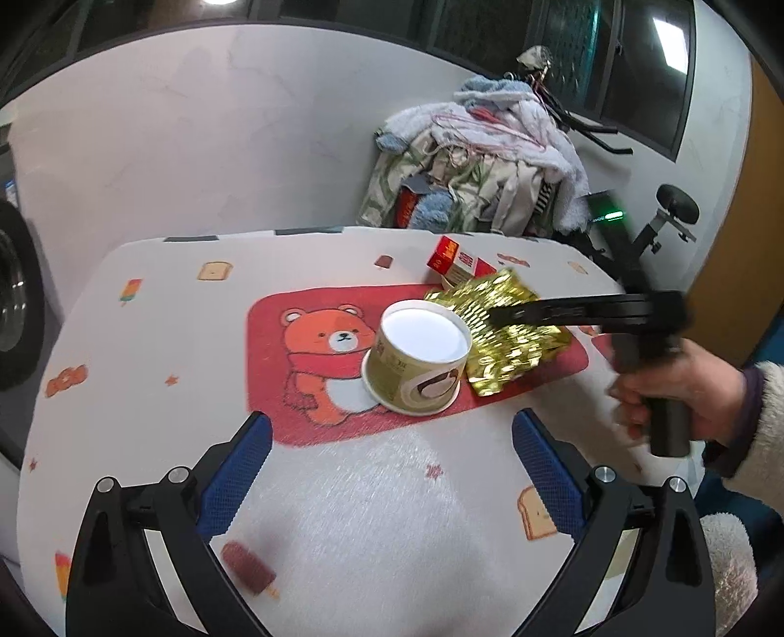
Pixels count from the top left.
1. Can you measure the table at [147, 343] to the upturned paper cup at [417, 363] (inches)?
Looks like 10 in.
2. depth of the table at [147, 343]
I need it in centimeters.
Roughly 22 cm.
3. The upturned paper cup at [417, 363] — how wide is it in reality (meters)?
It measures about 0.07 m.
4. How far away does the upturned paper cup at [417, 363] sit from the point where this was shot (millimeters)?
201 mm.
